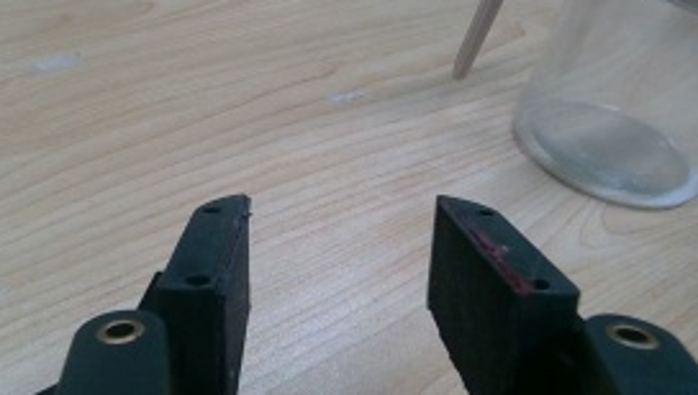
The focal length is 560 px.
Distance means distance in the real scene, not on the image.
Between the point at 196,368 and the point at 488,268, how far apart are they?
0.044m

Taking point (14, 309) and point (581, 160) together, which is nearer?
point (14, 309)

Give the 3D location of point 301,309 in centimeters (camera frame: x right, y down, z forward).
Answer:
(-1.4, 3.3, 16.1)

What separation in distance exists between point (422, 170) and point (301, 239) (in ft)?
0.203

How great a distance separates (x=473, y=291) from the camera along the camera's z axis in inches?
3.51

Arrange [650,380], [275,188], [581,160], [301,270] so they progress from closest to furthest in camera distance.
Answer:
[650,380], [301,270], [275,188], [581,160]

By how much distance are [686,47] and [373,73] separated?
0.405ft

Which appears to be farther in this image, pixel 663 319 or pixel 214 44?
pixel 214 44

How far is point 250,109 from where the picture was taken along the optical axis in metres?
0.228

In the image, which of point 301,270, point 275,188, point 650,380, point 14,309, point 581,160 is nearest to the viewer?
point 650,380

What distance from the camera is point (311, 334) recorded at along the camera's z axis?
0.156 metres

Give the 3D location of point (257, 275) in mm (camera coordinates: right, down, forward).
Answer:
(-28, 24, 167)

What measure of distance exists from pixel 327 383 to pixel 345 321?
2.1 cm

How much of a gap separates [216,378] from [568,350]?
47 millimetres

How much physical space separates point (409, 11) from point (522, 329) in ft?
0.899

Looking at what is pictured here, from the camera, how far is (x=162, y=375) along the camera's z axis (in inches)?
2.31

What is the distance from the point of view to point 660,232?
0.217m

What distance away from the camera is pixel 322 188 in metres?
0.201

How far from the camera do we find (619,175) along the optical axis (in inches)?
8.49

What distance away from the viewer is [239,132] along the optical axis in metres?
0.216

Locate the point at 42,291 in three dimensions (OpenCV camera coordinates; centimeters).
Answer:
(-8.7, 2.6, 14.8)

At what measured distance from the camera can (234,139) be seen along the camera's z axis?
0.212 m

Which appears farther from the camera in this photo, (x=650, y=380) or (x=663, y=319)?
(x=663, y=319)
